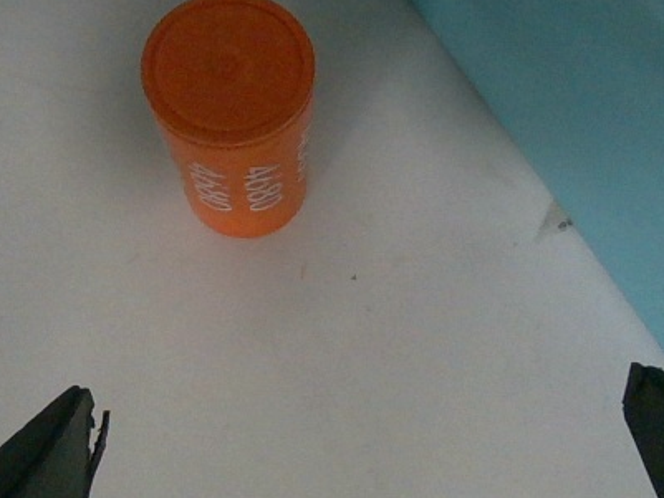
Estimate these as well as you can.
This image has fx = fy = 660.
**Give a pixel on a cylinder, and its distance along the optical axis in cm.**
(234,113), 16.3 centimetres

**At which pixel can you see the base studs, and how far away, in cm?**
The camera can't see the base studs from here.

